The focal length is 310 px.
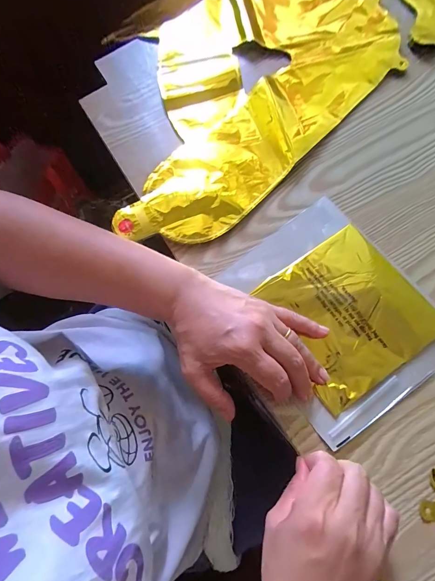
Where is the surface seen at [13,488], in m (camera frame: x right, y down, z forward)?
(-0.113, 0.111, 0.158)

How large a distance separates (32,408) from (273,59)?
0.462 m

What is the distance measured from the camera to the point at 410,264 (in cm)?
31.3

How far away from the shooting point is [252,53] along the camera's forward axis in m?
0.411

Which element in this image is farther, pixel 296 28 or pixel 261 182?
pixel 296 28

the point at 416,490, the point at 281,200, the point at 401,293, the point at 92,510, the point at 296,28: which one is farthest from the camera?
the point at 296,28

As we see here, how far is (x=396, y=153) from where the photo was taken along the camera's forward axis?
358 mm

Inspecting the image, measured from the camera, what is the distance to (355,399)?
0.265 meters

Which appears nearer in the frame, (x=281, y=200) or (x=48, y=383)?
(x=48, y=383)

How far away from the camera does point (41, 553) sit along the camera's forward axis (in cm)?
14.9

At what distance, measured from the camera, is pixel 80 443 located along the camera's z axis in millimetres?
194

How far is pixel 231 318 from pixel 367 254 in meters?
0.165

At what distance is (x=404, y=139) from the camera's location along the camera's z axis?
1.195ft

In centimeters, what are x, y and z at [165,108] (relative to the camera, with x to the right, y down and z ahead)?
(-6.1, -20.8, 38.6)

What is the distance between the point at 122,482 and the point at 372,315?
256mm

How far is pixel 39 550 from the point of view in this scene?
150mm

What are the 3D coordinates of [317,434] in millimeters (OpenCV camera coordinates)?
(89, 130, 259)

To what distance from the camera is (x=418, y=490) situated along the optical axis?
0.799ft

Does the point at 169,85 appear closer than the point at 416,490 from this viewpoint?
No

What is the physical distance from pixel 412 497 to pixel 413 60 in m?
0.478

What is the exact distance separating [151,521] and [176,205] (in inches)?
12.58

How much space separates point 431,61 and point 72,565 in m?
0.590

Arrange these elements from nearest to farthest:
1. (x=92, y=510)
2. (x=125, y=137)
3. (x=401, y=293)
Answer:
(x=92, y=510), (x=401, y=293), (x=125, y=137)
